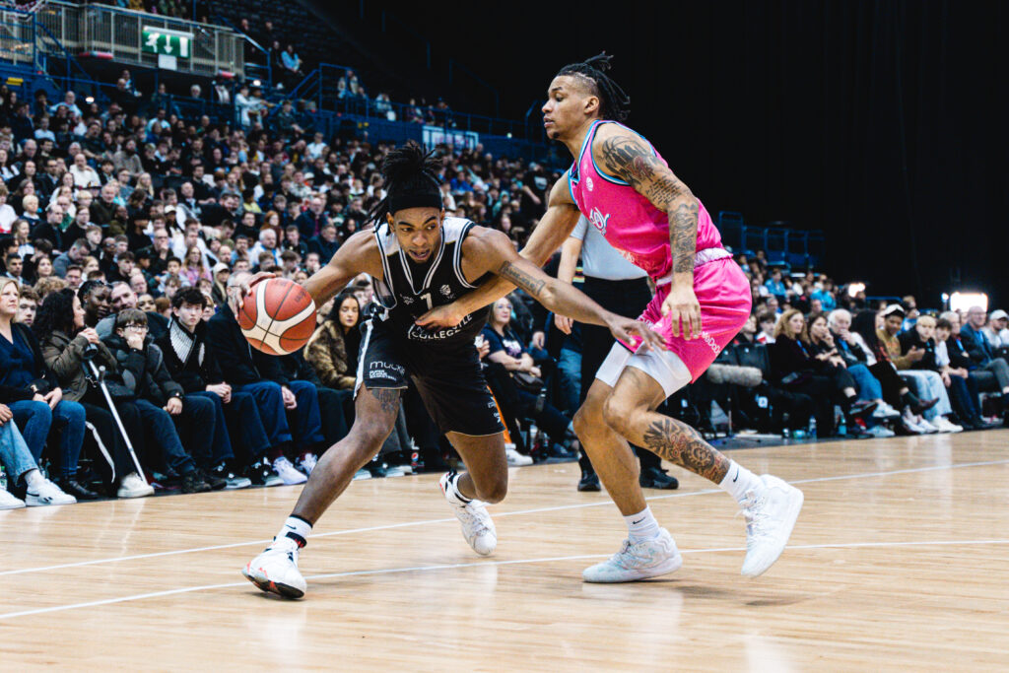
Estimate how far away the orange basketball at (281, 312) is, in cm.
436.3
